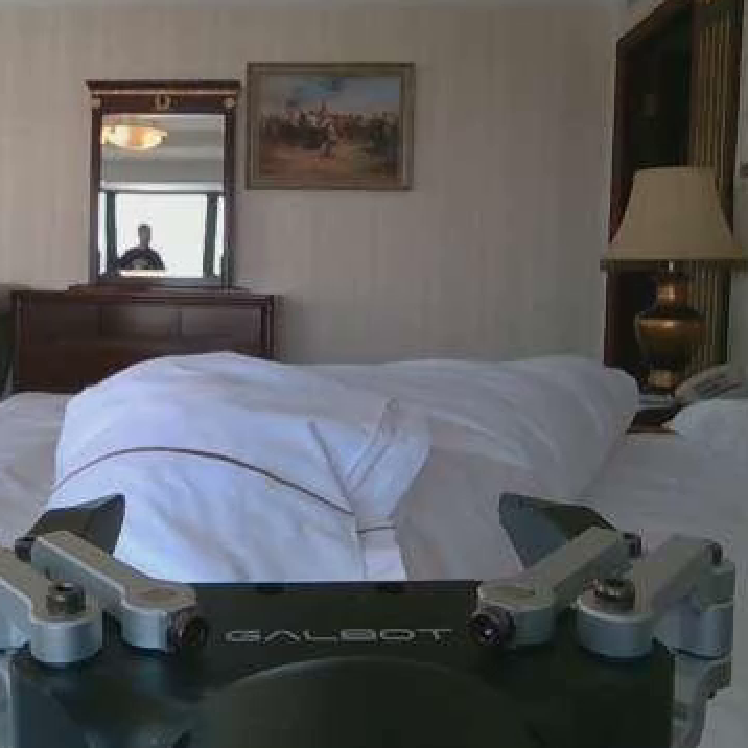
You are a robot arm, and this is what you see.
breadth of the framed painting: 0.79m
the framed painting camera distance: 3.97m
